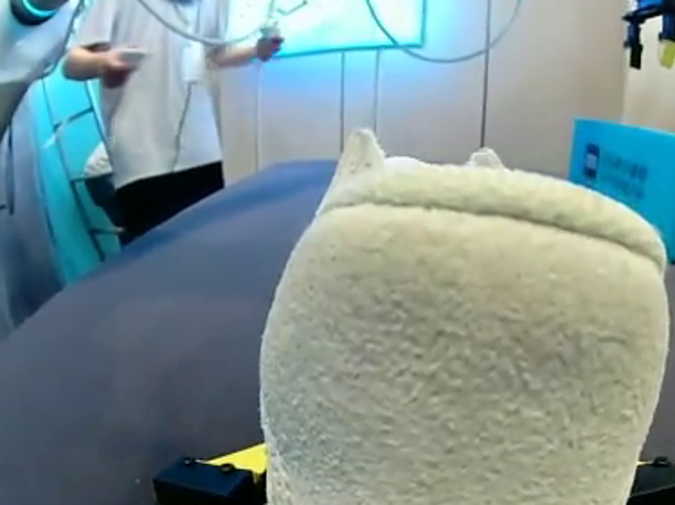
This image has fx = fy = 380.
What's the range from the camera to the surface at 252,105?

approx. 191.1 centimeters

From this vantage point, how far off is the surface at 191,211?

approx. 56.2 centimeters

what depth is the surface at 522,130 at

approx. 160.5 centimeters

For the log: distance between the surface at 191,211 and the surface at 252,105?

approx. 155.2 centimeters

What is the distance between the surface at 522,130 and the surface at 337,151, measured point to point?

approx. 93.1 centimeters

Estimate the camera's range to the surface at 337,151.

approx. 193.3 centimeters

